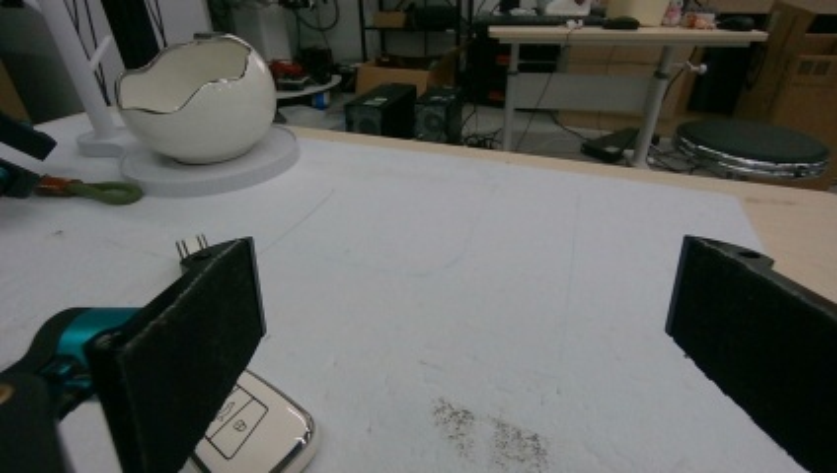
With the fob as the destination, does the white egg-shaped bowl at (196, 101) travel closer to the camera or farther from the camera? closer
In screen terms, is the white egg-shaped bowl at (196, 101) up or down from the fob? up
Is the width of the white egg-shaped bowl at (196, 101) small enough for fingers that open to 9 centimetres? no
